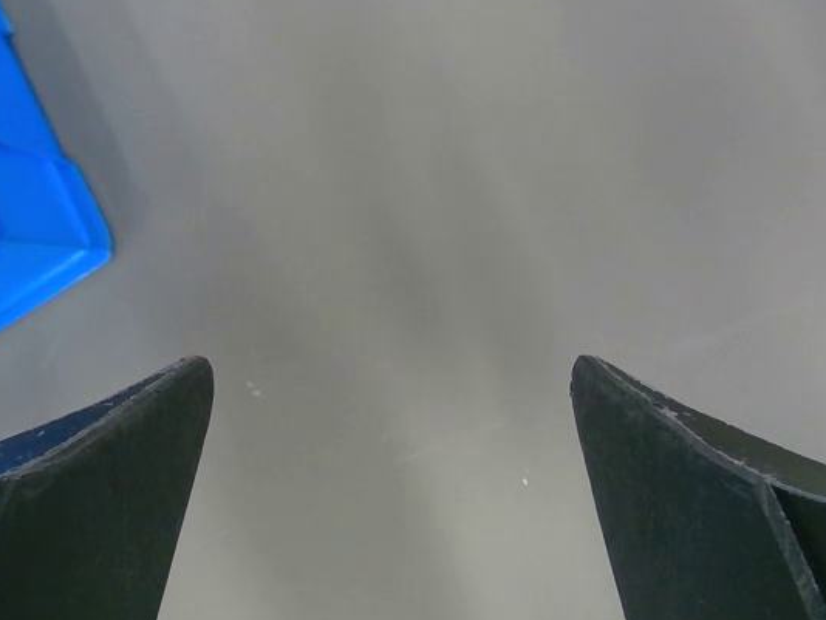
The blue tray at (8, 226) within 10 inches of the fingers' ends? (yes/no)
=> Yes
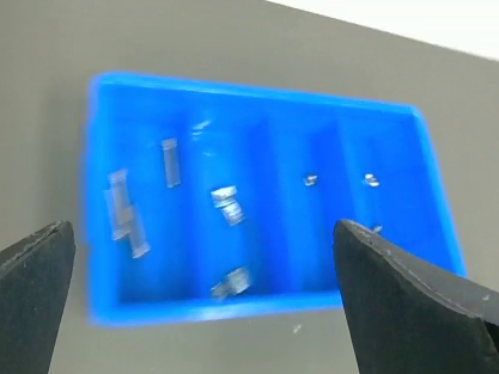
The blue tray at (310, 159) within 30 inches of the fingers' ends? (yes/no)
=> Yes
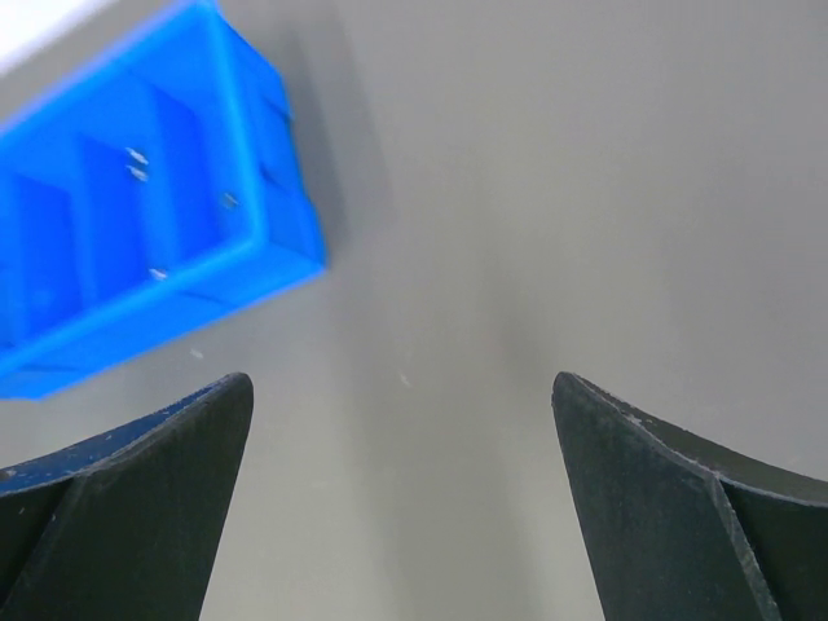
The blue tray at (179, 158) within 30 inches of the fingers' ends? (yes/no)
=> Yes
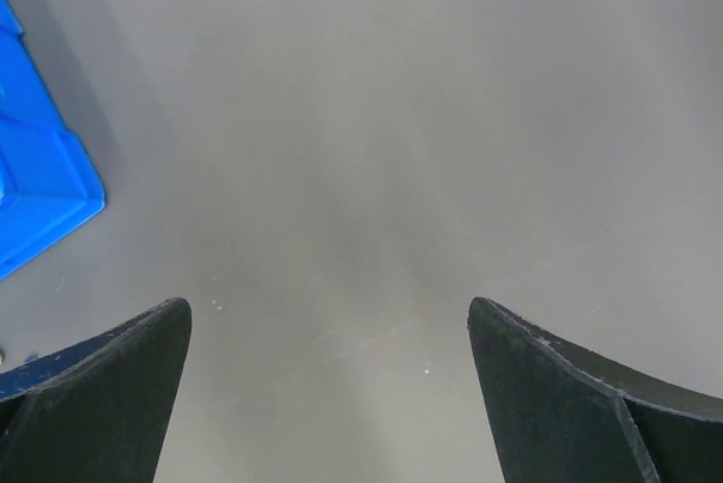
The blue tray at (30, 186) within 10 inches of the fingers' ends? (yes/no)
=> Yes
